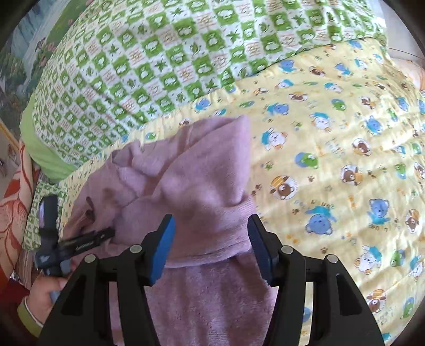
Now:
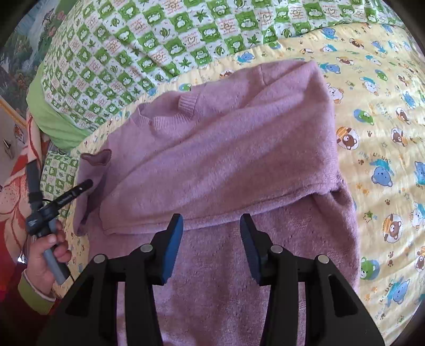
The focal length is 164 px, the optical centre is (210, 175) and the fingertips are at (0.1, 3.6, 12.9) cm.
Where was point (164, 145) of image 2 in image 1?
[129, 192]
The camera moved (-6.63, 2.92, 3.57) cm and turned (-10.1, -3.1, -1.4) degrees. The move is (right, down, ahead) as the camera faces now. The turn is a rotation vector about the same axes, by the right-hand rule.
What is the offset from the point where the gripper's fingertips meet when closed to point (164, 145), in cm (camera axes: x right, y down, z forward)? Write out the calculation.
Same point in image 1: (129, 192)
Lens distortion: too large to triangulate
Depth by eye ≈ 27.2 cm
Right of the camera ≈ -8.0 cm
Down from the camera ≈ -5.1 cm
Offset = (right, down, depth) − fingertips = (-8.0, -5.1, 27.2) − (0.1, 3.6, 12.9) = (-8.1, -8.7, 14.3) cm
Between the fingers? no
